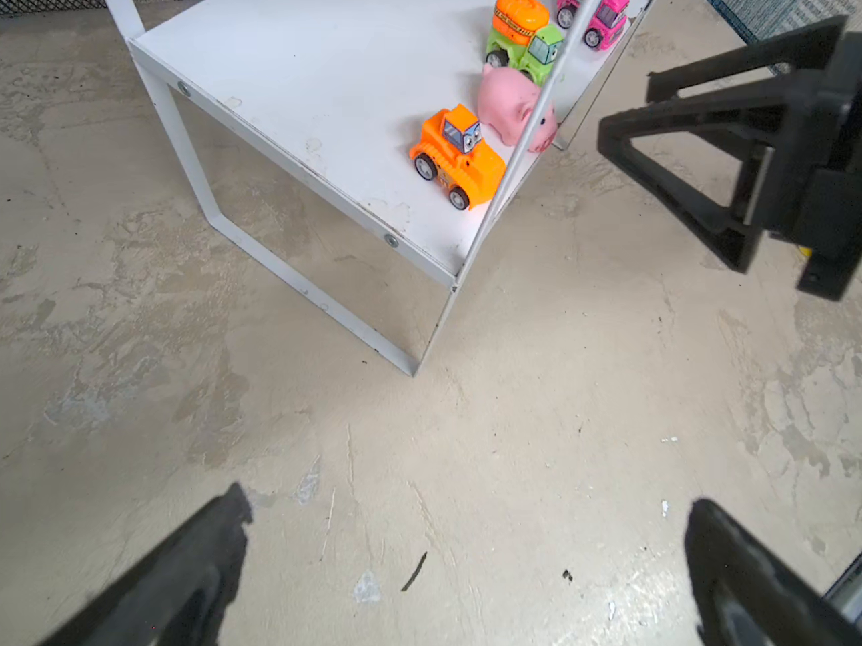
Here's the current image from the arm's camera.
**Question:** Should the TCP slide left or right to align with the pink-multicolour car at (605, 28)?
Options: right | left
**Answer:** right

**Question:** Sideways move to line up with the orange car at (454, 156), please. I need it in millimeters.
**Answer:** Left: 3mm.

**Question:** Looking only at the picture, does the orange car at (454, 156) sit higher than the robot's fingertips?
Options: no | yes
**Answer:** yes

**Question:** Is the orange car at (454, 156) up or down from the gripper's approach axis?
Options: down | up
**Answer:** up

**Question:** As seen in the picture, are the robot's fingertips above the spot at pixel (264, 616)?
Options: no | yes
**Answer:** yes

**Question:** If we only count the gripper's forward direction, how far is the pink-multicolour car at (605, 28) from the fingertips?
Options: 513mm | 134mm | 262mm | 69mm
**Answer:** 262mm

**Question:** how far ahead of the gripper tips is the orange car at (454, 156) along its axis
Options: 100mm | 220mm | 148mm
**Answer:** 148mm

